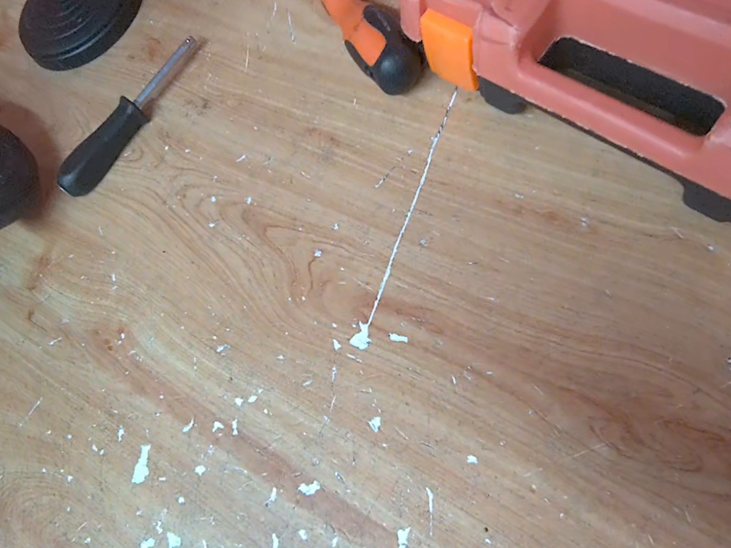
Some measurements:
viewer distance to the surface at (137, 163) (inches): 15.5
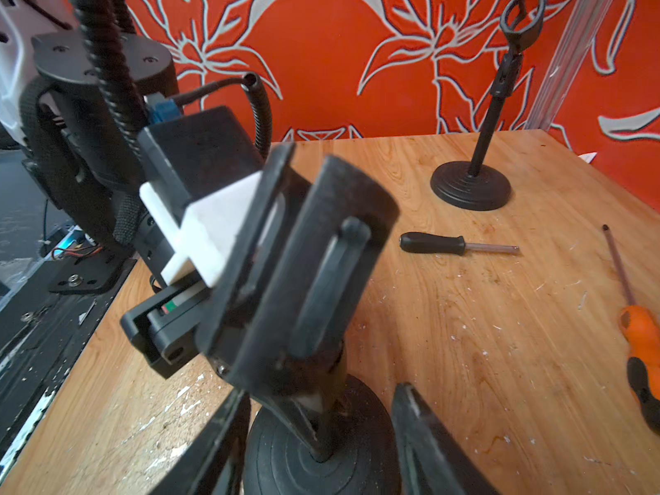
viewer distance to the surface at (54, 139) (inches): 5.4
